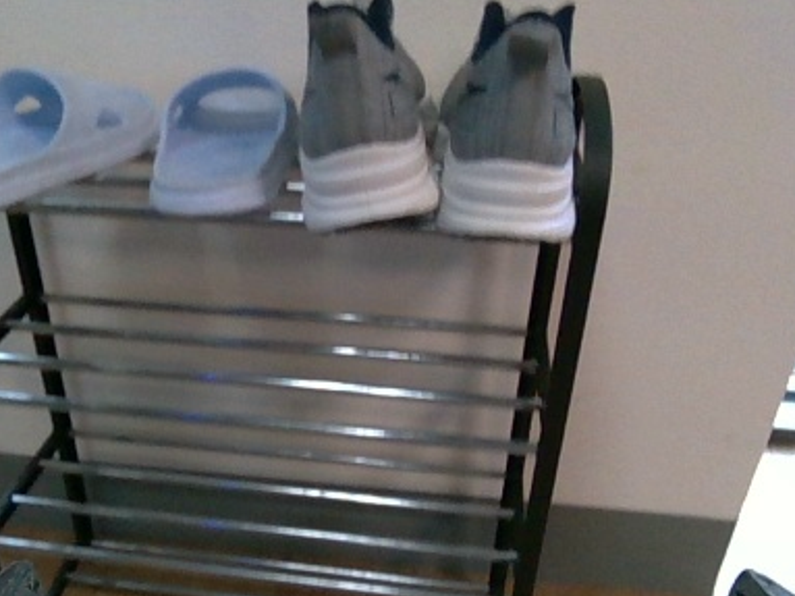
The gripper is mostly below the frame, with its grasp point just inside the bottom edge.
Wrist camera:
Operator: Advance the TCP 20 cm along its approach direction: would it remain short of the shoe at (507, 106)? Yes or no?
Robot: yes
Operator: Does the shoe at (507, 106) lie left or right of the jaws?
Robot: The shoe at (507, 106)? right.
